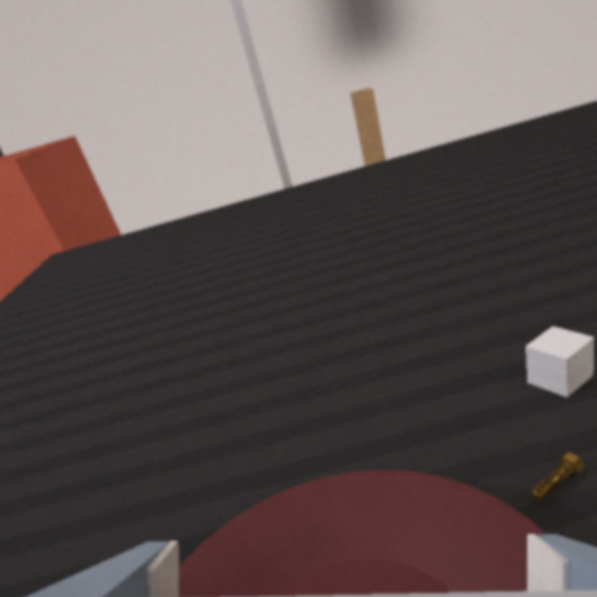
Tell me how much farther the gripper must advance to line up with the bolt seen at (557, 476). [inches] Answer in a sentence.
Projected onto the approach axis, the distance from the fingertips to the bolt seen at (557, 476) comes to 3.9 in.
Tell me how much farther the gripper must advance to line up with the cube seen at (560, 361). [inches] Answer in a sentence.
Projected onto the approach axis, the distance from the fingertips to the cube seen at (560, 361) comes to 5.7 in.
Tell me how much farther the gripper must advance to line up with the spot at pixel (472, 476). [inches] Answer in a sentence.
Projected onto the approach axis, the distance from the fingertips to the spot at pixel (472, 476) comes to 4.8 in.
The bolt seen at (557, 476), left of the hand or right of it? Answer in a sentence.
To reach the bolt seen at (557, 476), the hand has to go right.
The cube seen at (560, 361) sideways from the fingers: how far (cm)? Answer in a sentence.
For the fingers to line up with the cube seen at (560, 361), the hand should shift 12.4 cm right.
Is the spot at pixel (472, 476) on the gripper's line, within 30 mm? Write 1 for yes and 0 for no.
0
